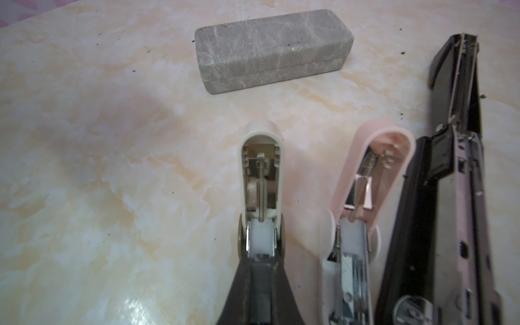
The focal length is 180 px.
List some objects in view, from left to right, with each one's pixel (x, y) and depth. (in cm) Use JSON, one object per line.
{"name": "pink stapler", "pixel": [381, 151], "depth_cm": 8.4}
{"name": "black metal stapler", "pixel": [438, 270], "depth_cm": 9.3}

